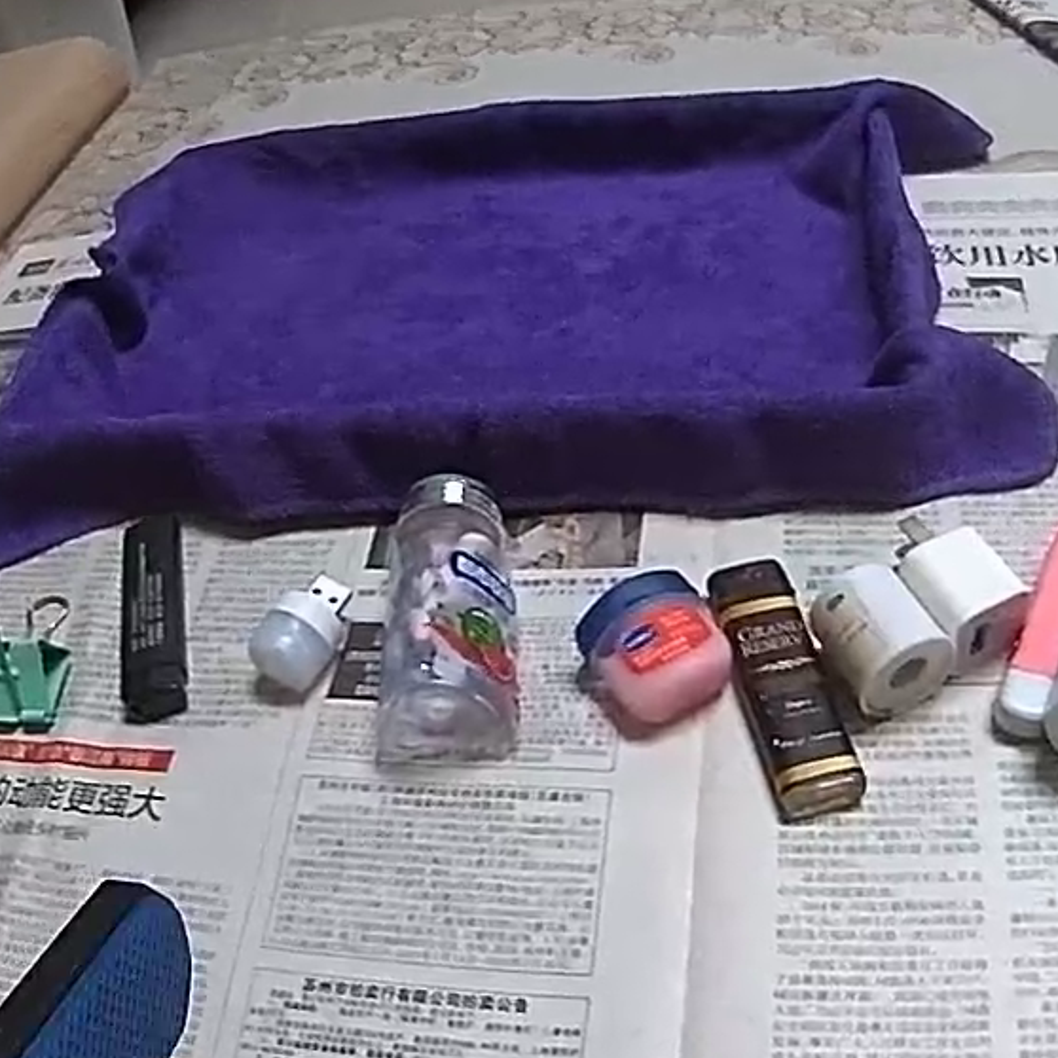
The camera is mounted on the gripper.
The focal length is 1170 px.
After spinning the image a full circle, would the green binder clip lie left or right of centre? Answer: left
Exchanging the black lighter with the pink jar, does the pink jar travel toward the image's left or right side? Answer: left
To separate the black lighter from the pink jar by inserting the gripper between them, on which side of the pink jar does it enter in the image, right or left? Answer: left
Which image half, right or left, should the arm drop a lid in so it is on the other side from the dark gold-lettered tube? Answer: left
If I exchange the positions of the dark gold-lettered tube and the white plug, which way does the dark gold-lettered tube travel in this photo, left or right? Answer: right
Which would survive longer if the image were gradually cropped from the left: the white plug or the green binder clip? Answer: the white plug
